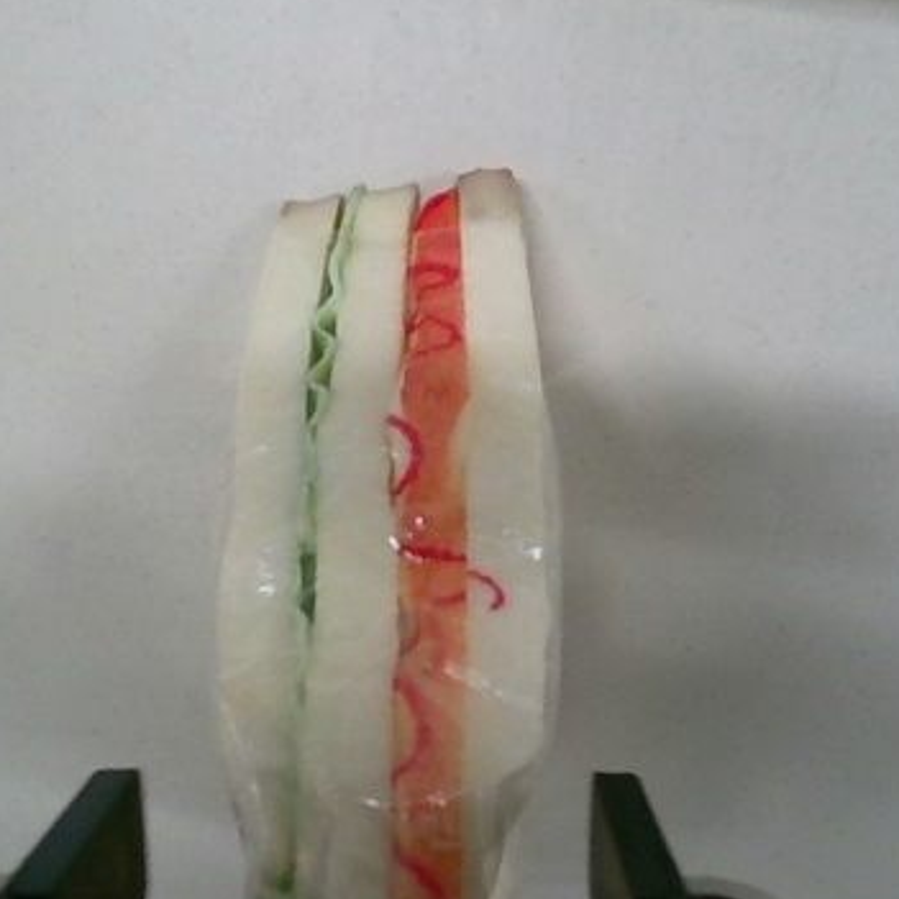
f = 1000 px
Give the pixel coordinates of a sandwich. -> (x=390, y=628)
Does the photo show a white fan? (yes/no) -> No.
